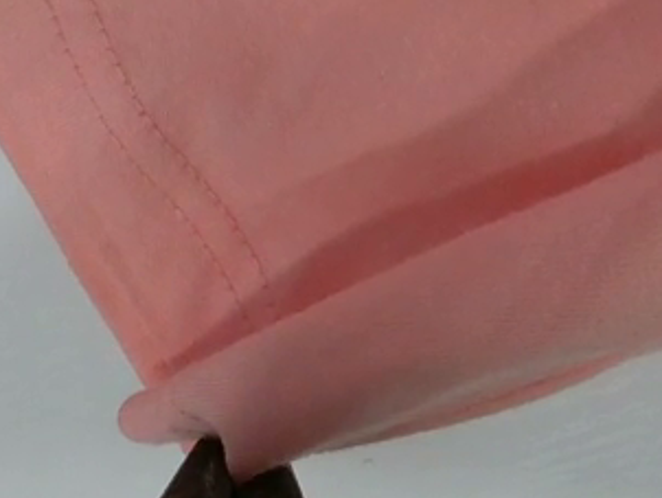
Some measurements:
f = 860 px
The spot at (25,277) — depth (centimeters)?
16.4 centimeters
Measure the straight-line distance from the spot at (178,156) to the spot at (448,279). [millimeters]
47 millimeters
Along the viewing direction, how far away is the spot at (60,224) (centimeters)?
15.2 centimeters
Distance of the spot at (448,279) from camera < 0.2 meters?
yes
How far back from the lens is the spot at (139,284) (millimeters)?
153 millimeters
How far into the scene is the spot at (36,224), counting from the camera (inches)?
6.2 inches
